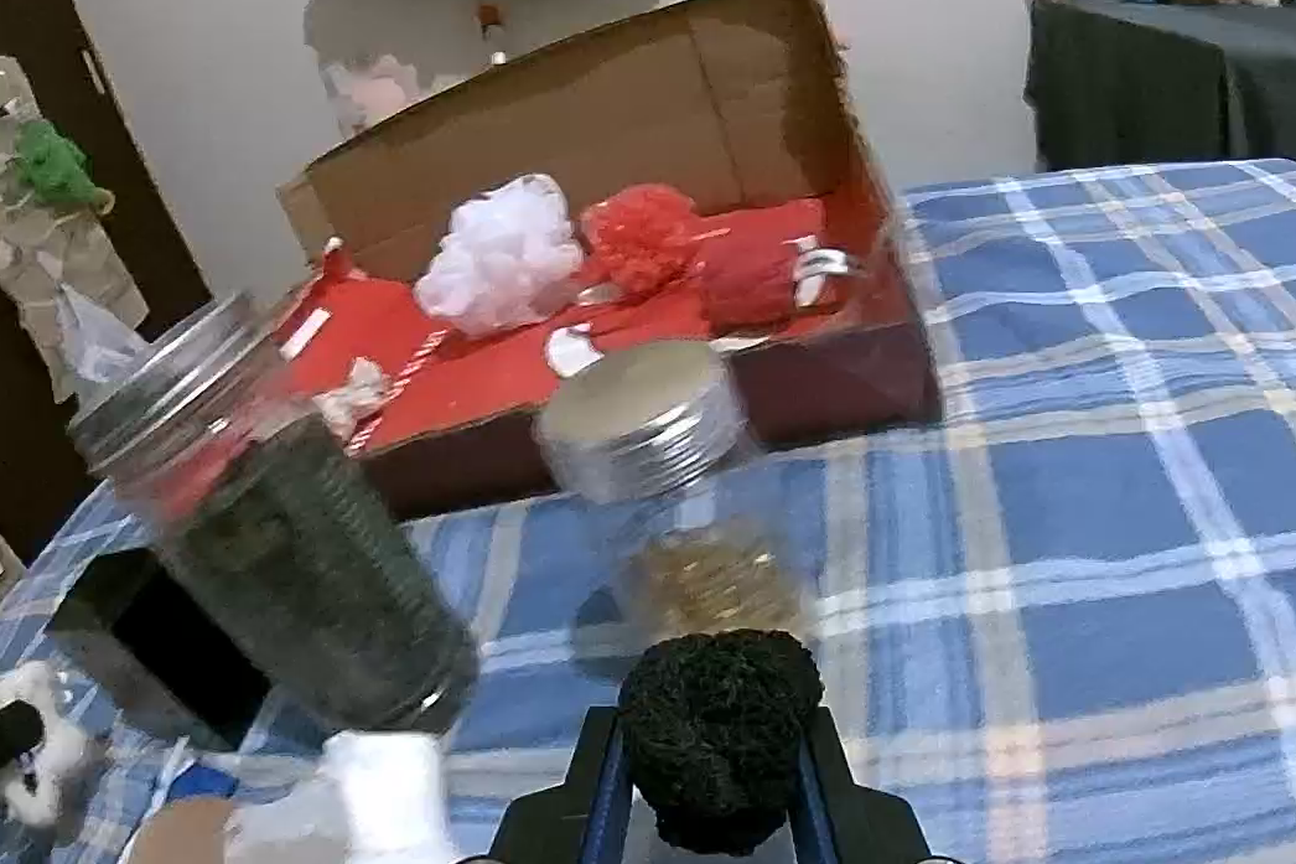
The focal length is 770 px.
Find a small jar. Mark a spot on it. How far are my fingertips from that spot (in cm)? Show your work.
Where the fingertips would meet: at (708, 747), depth ≈ 12.9 cm
Small jar: at (649, 436), depth ≈ 13.9 cm
Forward = object depth − fingertip depth = 13.9 − 12.9 = 1.0 cm
Right of the fingertips ≈ -1.1 cm
Down from the fingertips ≈ -5.5 cm
Straight-line distance = √(forward² + right² + down²) = √(1.0² + (-1.1)² + (-5.5)²) = 5.7 cm
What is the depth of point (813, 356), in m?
0.220
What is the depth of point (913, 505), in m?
0.211
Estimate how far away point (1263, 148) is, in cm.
51.2
